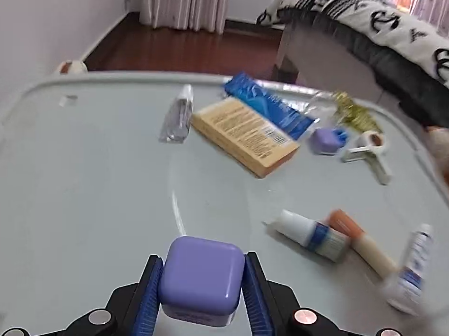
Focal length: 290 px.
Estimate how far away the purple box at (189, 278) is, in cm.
10.3
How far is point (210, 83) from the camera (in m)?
0.390
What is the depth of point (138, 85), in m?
0.371
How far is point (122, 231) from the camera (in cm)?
21.3
